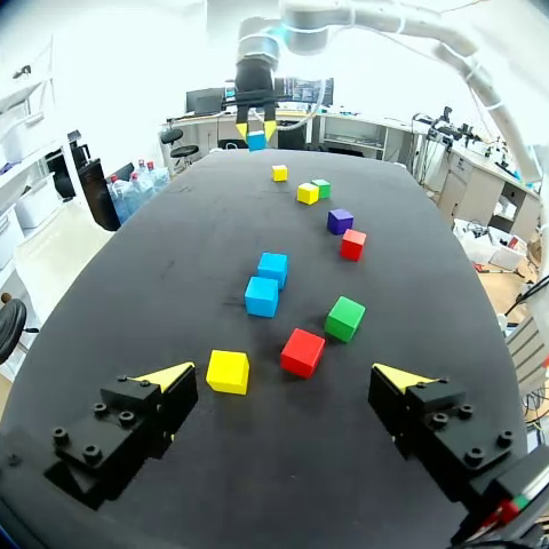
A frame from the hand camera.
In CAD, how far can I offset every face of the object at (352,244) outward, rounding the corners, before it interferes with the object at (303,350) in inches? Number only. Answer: 6.1
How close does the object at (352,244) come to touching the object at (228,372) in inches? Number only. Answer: 8.0
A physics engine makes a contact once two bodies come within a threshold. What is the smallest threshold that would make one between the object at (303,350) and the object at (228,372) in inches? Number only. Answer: 1.1
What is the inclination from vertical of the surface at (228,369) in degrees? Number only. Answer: 89
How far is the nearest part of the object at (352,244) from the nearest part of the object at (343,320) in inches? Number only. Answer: 4.0
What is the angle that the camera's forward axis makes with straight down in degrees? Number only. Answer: 46
